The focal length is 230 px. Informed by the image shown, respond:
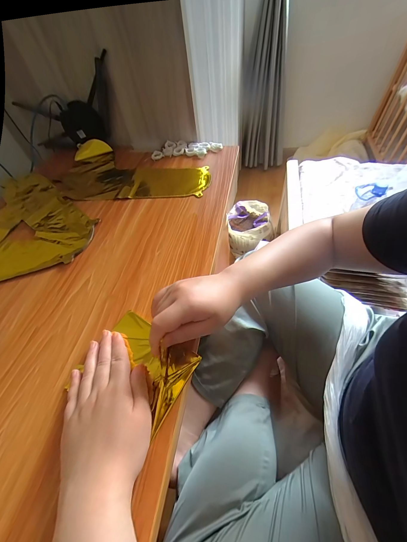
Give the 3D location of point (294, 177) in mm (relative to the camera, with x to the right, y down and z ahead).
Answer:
(466, -482, 1177)

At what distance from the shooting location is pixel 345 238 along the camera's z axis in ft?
1.16

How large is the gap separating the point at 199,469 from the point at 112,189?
1.865ft

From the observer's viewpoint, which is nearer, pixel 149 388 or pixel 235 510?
pixel 149 388

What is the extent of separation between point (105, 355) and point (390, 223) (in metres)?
0.38

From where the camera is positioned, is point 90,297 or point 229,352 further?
point 229,352

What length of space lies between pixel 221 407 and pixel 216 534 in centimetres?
19.0

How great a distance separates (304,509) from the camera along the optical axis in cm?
31.7

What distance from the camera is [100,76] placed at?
0.53 meters

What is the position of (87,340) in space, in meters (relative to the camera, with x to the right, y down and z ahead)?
(-0.158, 0.095, 0.313)

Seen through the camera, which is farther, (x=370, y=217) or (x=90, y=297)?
(x=90, y=297)

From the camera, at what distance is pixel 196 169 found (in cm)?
55.2

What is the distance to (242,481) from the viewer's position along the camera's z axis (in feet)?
1.14

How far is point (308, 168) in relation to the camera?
1.05 meters

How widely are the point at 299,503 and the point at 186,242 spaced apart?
423 millimetres

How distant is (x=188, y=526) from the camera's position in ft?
1.02

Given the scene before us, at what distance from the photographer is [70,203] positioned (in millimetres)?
514

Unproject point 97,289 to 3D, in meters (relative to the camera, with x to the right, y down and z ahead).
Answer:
(-0.168, 0.029, 0.363)

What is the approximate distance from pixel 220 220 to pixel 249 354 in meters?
0.29

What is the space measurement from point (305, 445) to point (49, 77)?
3.325 feet

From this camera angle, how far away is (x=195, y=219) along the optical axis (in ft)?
1.45

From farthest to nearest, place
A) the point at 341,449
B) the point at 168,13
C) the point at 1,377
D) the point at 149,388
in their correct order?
the point at 168,13 → the point at 341,449 → the point at 1,377 → the point at 149,388

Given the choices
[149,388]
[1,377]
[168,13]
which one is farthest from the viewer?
[168,13]
